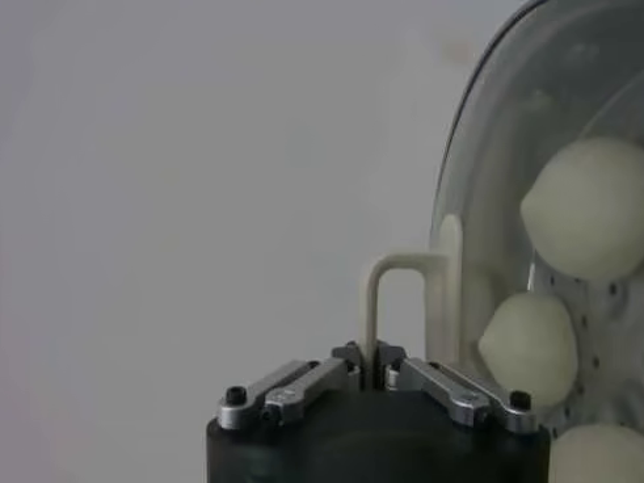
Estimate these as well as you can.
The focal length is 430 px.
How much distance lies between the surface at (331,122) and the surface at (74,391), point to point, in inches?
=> 17.6 inches or so.
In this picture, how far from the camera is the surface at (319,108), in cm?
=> It's roughly 55.3 centimetres from the lens.
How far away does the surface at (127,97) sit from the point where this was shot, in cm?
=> It's about 55.2 centimetres away.
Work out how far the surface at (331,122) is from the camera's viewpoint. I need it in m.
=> Around 0.551 metres.
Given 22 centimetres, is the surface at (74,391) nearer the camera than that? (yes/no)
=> no
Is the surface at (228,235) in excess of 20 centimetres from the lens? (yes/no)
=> yes
